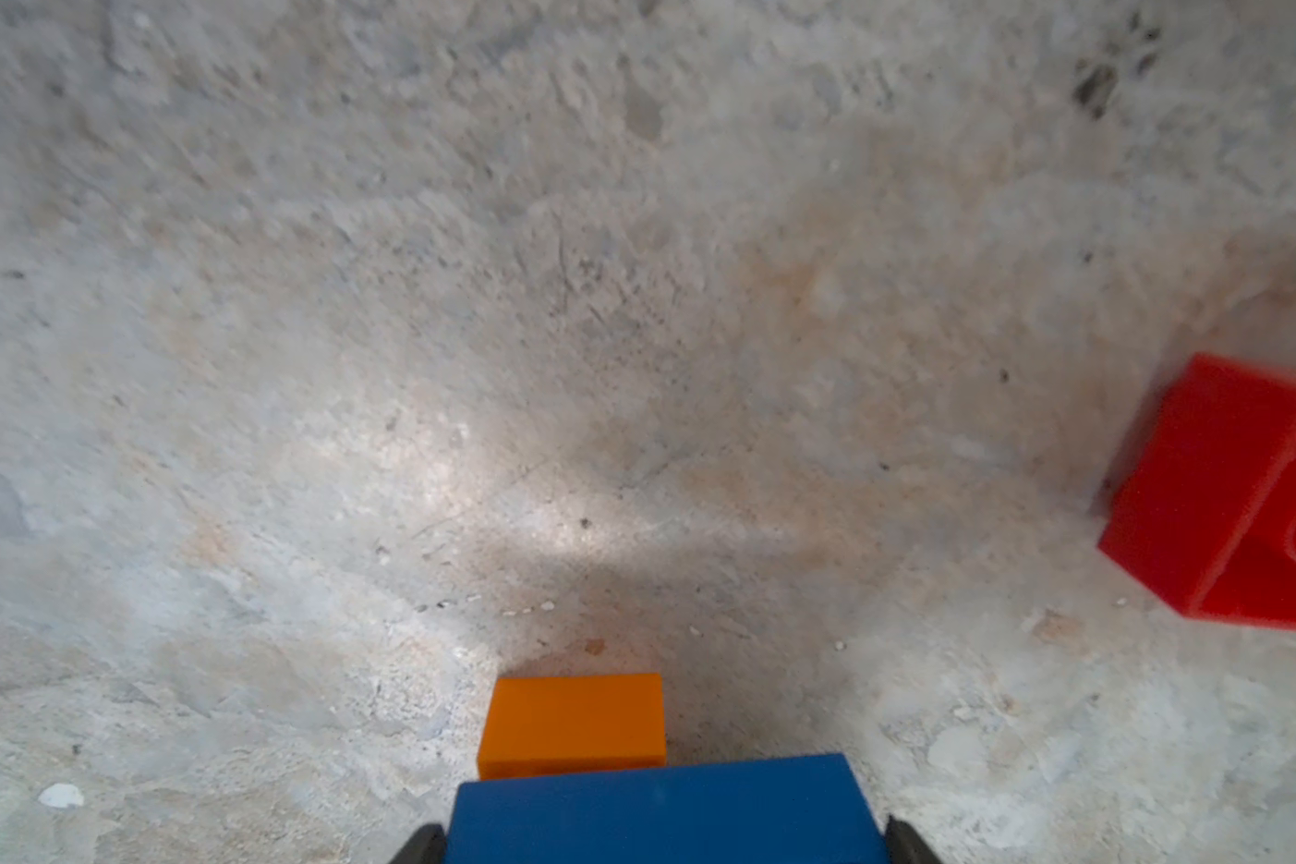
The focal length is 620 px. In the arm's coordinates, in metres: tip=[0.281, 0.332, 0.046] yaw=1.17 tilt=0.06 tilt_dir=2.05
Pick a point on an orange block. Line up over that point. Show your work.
Orange block: at (573, 724)
Where the gripper would land: (656, 850)
Error right in the image ≈ -0.014 m
Error up in the image ≈ 0.006 m
Image right, in the arm's axes = (cos(yaw), sin(yaw)) = (cos(1.17), sin(1.17)) = (0.390, 0.921)
Image up, in the arm's axes = (-sin(yaw), cos(yaw)) = (-0.921, 0.390)
Move = error right × image right + error up × image up = -0.014 × (0.390, 0.921) + 0.006 × (-0.921, 0.390) = (-0.011, -0.011) m
Goal = tip + move = (0.281, 0.332) + (-0.011, -0.011) = (0.270, 0.321) m
Distance to move = √((-0.011)² + (-0.011)²) = 0.016 m
Lined up before the move (within 0.02 m)? 0.016 < 0.02, so yes
